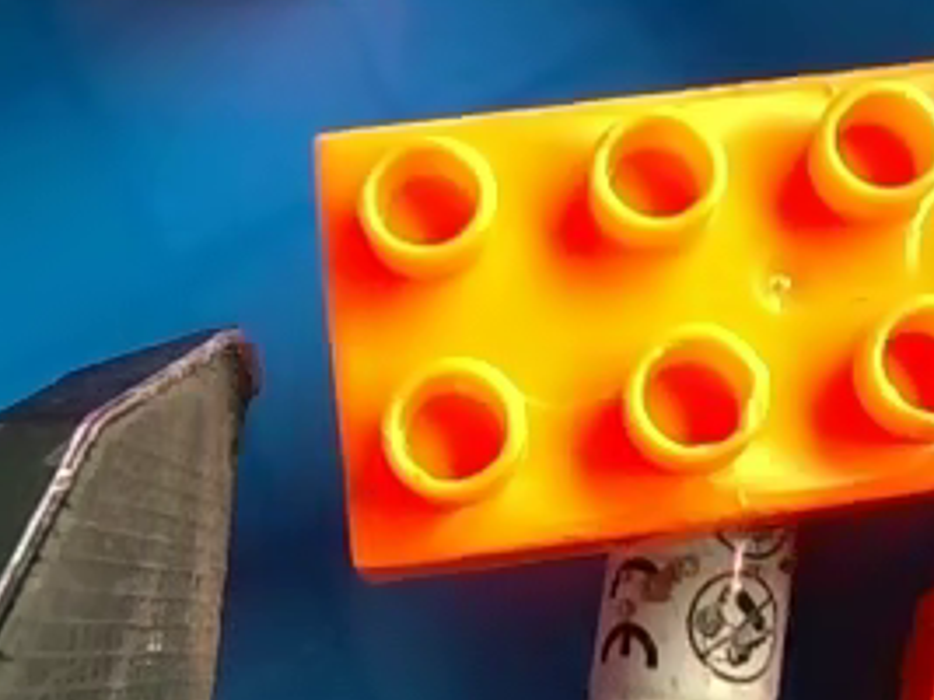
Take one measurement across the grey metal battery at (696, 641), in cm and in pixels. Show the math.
Real size ≈ 1.3 cm
Edges: (597, 631), (781, 650)
Apparent size = √((781 - 597)² + (650 - 631)²) = 185 px
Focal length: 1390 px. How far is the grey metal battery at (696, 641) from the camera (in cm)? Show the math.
Depth = focal length × real size / apparent size = 1390 × 1.3 / 185 = 9.8 cm
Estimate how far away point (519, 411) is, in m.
0.085
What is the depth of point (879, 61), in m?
0.123
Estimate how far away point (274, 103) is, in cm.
12.5
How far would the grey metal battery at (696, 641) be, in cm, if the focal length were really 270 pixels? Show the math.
Depth = focal length × real size / apparent size = 270 × 1.3 / 185 = 1.9 cm
